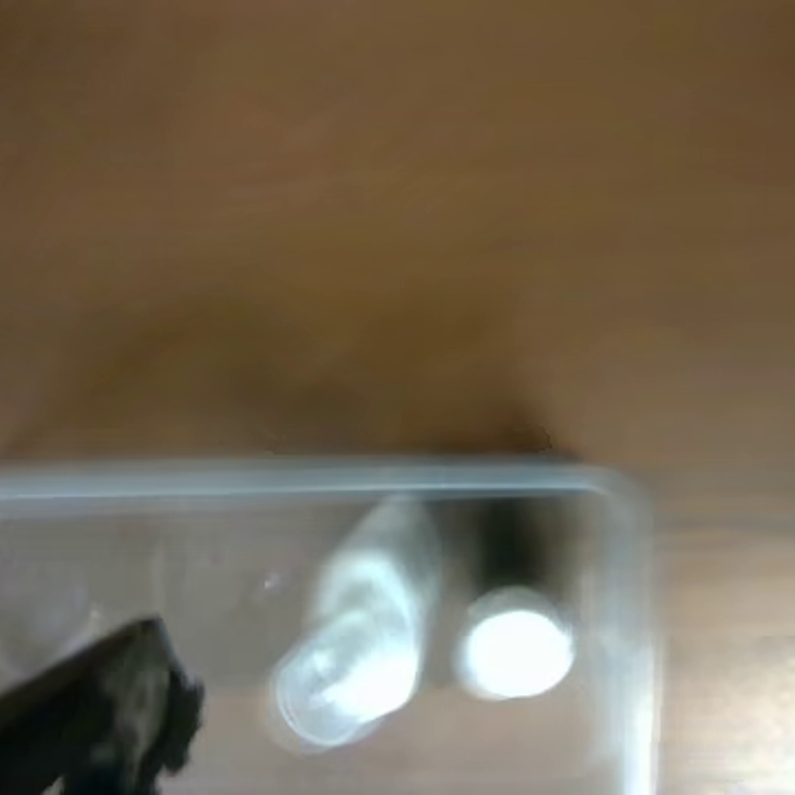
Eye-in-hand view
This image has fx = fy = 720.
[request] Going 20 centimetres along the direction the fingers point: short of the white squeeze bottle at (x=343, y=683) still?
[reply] No
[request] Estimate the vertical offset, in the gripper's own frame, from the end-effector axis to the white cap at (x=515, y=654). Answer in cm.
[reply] It's 10.4 centimetres down in the gripper's frame.
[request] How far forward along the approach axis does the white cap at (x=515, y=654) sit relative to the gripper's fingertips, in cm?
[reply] Roughly 10.7 centimetres ahead of the tips.
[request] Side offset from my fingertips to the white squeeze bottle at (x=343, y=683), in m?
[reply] It's 0.050 metres to the left.
